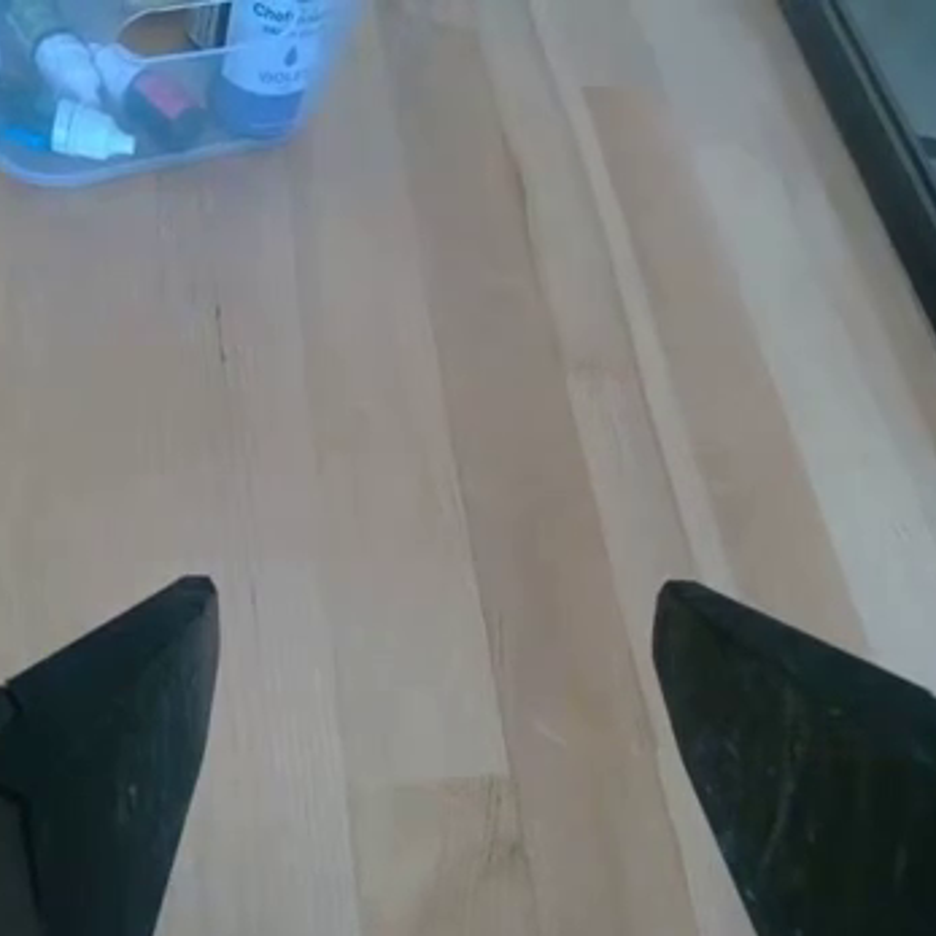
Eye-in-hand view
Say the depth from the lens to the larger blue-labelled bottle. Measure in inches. 10.9
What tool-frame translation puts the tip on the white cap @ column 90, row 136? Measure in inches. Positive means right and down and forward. (-3.8, -2.5, 8.2)
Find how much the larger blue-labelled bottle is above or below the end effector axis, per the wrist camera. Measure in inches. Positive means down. -3.6
